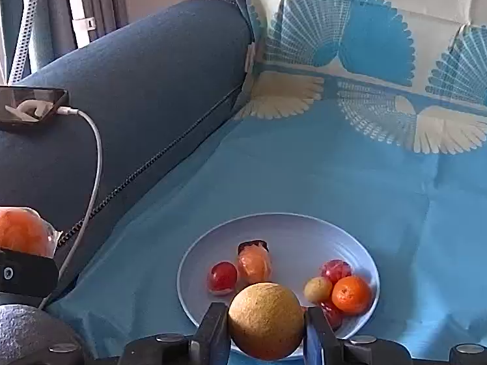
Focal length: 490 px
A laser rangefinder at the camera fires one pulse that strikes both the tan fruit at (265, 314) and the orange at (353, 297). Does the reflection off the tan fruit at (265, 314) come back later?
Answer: no
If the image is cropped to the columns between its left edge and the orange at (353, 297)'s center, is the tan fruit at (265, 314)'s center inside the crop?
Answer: yes
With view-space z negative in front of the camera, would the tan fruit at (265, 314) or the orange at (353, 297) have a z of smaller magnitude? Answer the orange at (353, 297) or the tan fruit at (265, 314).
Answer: the tan fruit
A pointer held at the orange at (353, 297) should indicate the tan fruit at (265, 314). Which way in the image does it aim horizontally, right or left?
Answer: left
